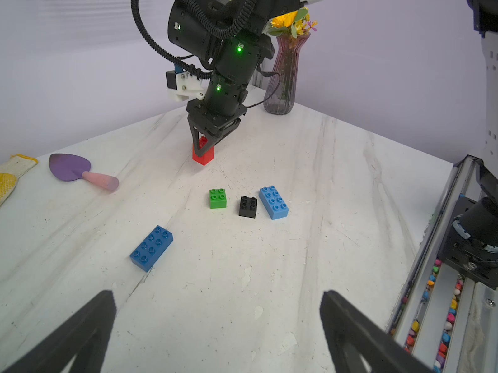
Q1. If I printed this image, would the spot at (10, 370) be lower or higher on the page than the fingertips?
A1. lower

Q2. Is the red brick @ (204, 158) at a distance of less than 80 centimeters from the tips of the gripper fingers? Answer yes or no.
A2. yes

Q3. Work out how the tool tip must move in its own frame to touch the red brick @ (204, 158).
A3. left by 3.7 centimeters, then down by 6.5 centimeters, then forward by 34.7 centimeters

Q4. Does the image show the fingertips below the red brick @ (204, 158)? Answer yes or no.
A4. yes

